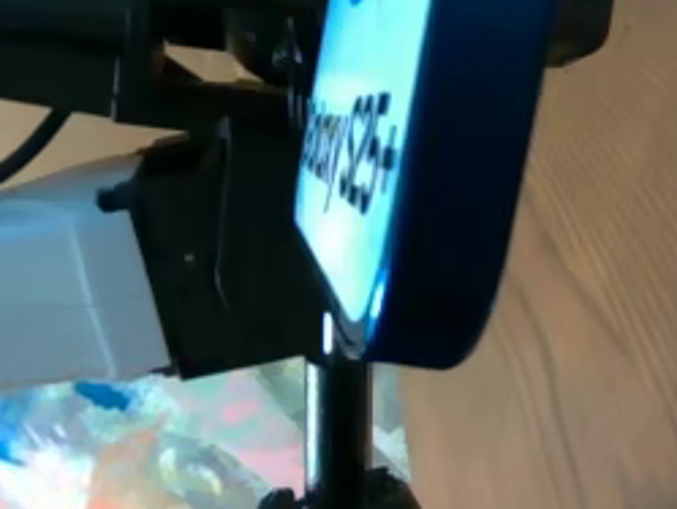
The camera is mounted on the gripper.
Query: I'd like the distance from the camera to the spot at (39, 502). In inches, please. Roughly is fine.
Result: 40 inches
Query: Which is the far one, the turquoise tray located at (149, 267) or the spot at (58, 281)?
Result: not in view
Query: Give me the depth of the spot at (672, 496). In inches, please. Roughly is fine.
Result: 13 inches
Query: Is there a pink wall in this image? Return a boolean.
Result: false
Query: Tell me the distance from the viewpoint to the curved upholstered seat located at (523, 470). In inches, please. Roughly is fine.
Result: not found
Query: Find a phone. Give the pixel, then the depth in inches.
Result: (420, 47), 2 inches
